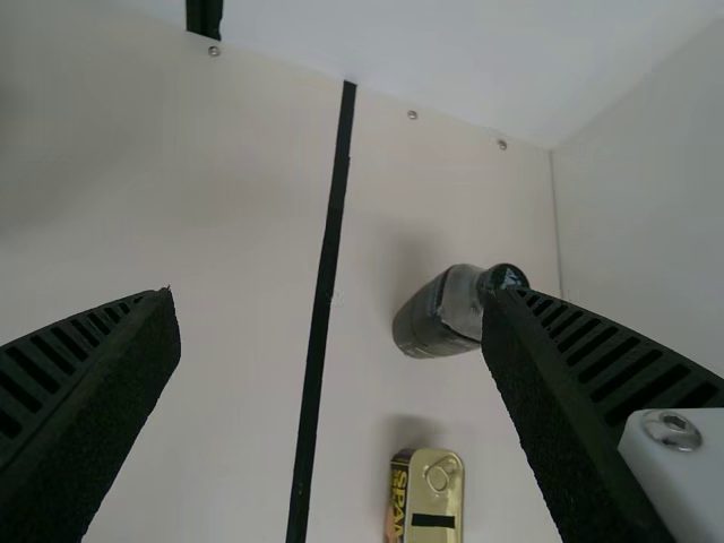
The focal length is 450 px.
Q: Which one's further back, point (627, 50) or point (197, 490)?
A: point (627, 50)
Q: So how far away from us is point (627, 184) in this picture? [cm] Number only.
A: 52.1
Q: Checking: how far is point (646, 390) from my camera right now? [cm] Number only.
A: 7.3
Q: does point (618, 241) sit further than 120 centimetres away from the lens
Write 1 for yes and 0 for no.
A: 0
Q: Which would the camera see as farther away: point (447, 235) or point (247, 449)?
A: point (447, 235)
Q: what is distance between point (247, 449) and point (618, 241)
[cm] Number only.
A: 46.3
